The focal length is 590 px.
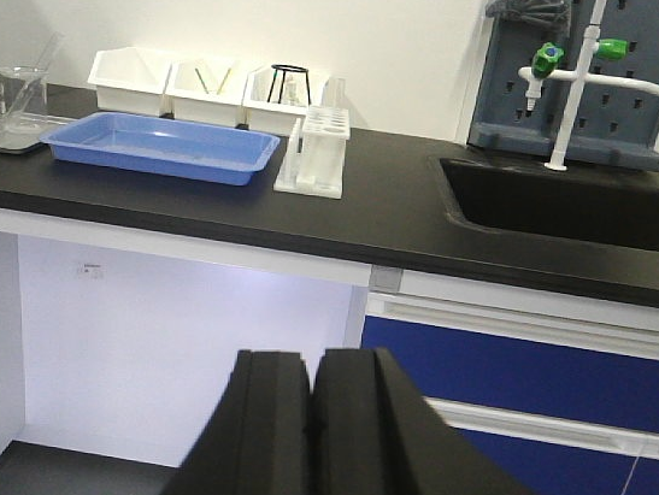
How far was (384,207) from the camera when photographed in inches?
33.55

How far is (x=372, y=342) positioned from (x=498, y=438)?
21.4cm

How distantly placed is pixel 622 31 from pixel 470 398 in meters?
0.92

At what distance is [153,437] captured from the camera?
4.213 feet

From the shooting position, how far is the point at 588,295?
0.71 metres

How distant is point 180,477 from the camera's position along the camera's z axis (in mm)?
79

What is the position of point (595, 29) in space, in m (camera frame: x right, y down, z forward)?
(0.506, -0.416, 1.151)

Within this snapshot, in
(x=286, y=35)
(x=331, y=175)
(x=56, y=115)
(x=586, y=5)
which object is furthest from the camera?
(x=286, y=35)

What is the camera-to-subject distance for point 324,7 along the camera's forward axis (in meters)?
1.32

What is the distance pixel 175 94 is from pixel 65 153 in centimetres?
38.4

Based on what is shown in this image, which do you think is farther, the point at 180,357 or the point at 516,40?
the point at 516,40

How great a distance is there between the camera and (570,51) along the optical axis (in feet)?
4.23

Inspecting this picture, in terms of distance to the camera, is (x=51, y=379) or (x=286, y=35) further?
(x=286, y=35)

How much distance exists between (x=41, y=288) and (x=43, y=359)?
16.5cm

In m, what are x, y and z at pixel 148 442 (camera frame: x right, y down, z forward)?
(-0.391, 0.423, 1.293)

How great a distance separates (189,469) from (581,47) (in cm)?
140.5

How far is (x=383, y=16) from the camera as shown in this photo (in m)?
1.32

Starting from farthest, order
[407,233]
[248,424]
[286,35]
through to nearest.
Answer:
[286,35], [407,233], [248,424]

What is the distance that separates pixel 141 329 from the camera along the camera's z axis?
3.905 ft

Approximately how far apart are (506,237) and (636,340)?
195 millimetres

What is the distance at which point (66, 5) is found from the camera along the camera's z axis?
1357 millimetres

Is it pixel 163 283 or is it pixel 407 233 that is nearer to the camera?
pixel 407 233

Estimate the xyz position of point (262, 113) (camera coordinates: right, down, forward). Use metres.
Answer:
(-0.136, -0.270, 1.193)
